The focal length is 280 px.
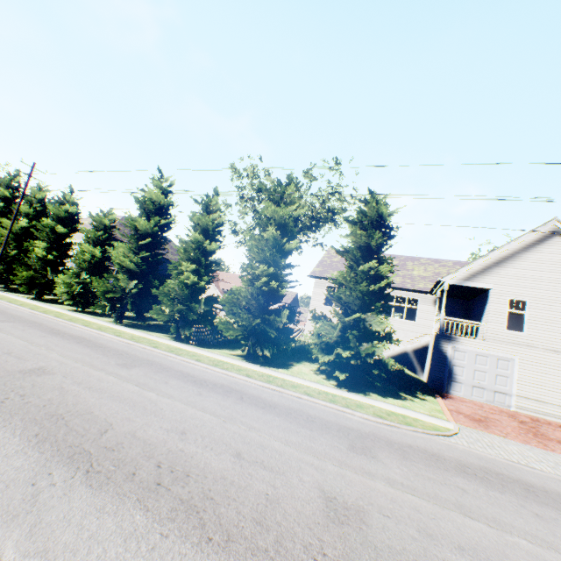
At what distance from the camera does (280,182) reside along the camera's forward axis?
18.0 meters

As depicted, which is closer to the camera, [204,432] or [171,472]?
[171,472]

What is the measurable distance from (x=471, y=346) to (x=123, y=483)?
62.1 feet

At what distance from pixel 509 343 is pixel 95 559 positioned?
20.3 meters

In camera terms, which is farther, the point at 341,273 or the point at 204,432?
the point at 341,273

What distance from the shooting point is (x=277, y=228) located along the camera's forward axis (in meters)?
17.5

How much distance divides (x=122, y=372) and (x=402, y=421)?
962 cm

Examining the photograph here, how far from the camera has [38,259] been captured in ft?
81.8

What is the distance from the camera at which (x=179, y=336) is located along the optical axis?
18969 millimetres

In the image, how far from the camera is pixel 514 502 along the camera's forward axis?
5695 mm

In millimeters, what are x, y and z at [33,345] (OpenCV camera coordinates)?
(-8591, 2274, 9766)

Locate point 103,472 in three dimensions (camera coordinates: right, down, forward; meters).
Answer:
(-2.48, 2.70, 3.94)

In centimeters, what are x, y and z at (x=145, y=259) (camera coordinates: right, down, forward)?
(-1040, -158, 2155)

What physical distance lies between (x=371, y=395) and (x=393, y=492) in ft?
29.2

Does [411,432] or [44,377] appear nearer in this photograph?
[44,377]

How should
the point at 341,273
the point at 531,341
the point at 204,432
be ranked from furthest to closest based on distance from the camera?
the point at 531,341
the point at 341,273
the point at 204,432

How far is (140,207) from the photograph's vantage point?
20.8m

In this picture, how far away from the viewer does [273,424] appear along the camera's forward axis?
7.19m

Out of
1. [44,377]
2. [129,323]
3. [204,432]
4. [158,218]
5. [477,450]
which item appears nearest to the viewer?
[204,432]

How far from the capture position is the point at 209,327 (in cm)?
1814

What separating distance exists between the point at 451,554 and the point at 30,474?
5.70m

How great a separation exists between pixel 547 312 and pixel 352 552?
19.0 metres

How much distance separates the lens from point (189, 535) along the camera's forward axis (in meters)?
3.20
